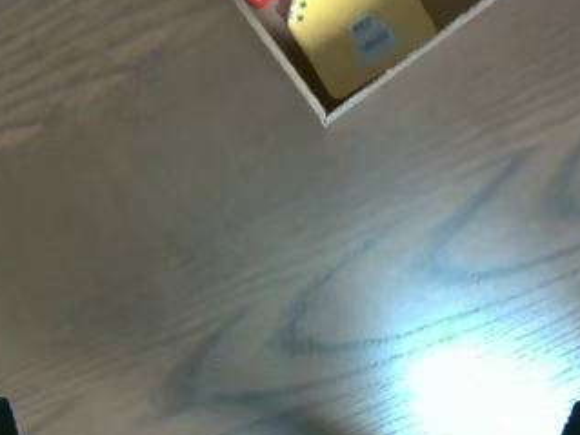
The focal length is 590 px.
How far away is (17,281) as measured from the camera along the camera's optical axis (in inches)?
16.98

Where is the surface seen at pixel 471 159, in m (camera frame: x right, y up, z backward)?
(0.122, 0.039, -0.399)

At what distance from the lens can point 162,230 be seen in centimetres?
41.9

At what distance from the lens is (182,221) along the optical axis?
417mm

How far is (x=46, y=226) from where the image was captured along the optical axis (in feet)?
1.394

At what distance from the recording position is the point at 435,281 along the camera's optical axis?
1.344 feet

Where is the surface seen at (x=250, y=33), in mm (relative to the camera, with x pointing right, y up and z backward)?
(-27, 124, -399)

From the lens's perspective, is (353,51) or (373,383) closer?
(353,51)

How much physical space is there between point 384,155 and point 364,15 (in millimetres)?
92

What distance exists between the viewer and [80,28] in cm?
40.7

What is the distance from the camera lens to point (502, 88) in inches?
15.44

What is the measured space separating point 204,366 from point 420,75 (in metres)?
0.254

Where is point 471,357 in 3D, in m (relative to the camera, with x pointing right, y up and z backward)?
(0.127, -0.098, -0.414)

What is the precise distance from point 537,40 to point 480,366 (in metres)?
0.223

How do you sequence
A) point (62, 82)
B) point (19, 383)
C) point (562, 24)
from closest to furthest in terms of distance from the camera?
1. point (562, 24)
2. point (62, 82)
3. point (19, 383)

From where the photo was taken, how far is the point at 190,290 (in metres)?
0.423

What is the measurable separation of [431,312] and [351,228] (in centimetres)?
8.1

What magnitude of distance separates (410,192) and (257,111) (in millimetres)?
118

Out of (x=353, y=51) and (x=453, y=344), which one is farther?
(x=453, y=344)

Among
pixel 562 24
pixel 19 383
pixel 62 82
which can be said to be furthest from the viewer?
pixel 19 383

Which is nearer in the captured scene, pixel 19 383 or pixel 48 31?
pixel 48 31

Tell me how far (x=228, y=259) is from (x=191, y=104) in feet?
0.363

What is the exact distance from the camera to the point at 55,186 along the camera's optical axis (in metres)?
0.421
